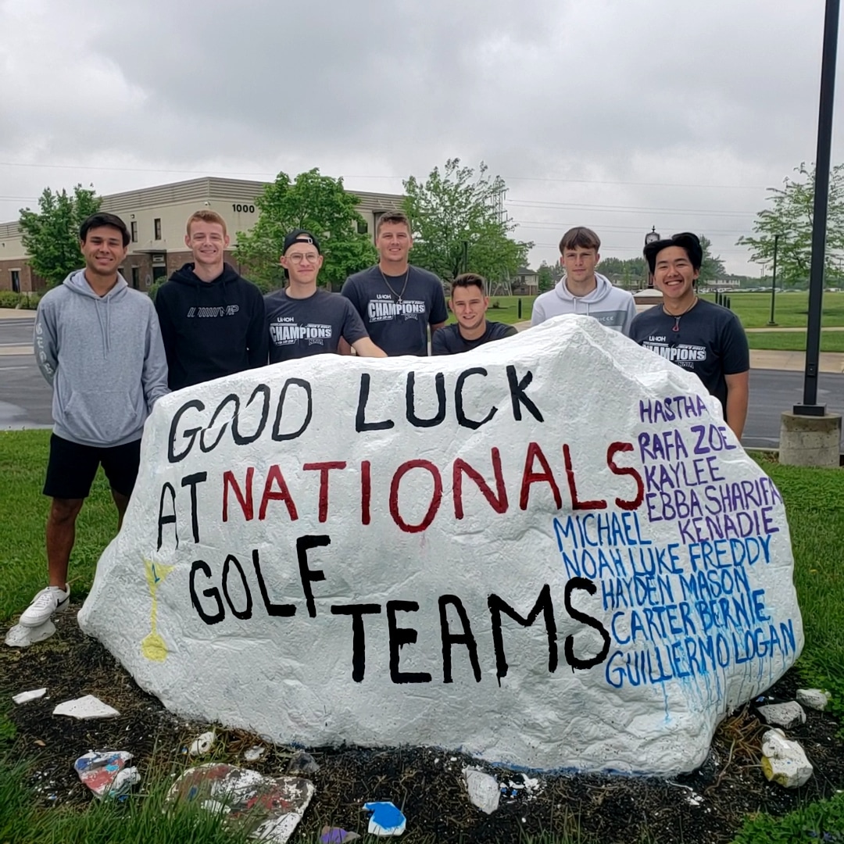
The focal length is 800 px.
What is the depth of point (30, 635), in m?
3.811
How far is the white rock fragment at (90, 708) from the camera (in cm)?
316.0
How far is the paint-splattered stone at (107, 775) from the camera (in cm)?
273.8
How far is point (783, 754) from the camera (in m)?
2.750
